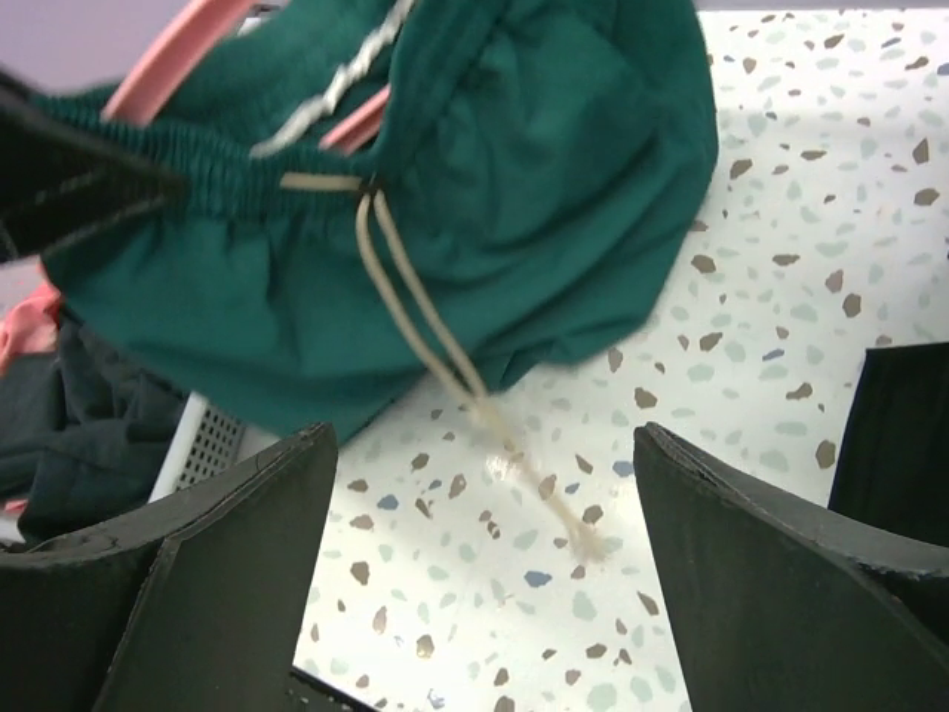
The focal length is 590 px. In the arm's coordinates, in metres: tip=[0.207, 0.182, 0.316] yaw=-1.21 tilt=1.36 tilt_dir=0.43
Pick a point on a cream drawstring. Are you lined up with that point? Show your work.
Cream drawstring: pixel (587, 545)
Spot straight below the gripper: (611, 581)
Error right in the picture ≈ -0.014 m
Error up in the picture ≈ 0.026 m
Picture right, in the arm's axes = (cos(yaw), sin(yaw)) = (cos(-1.21), sin(-1.21)) = (0.353, -0.936)
Picture up, in the arm's axes = (-sin(yaw), cos(yaw)) = (0.936, 0.353)
Move = error right × picture right + error up × picture up = -0.014 × (0.353, -0.936) + 0.026 × (0.936, 0.353) = (0.019, 0.022) m
Target = tip + move = (0.207, 0.182) + (0.019, 0.022) = (0.226, 0.204) m
Length of the move = √(0.019² + 0.022²) = 0.029 m
Lined up (within 0.02 m)? 0.029 ≥ 0.02, so no
